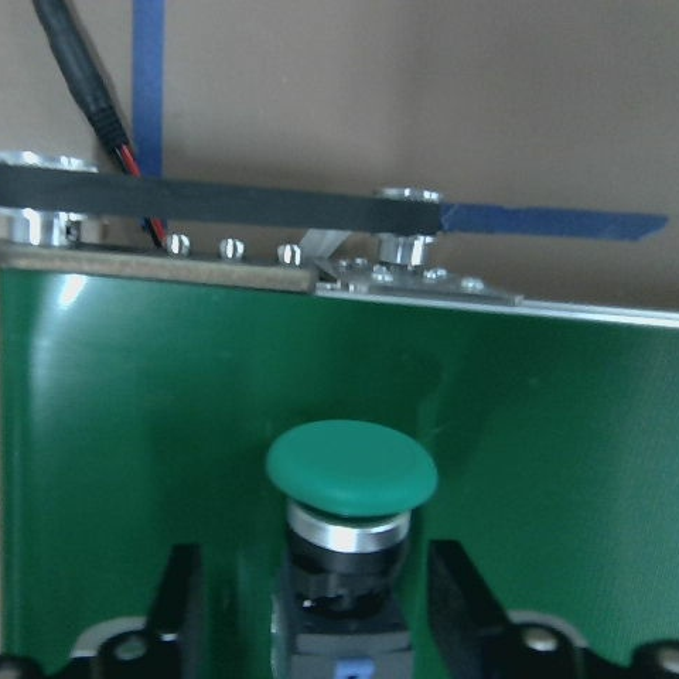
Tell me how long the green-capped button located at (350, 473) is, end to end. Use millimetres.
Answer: roughly 40 mm
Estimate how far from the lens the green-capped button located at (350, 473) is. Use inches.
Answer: roughly 5.9 in
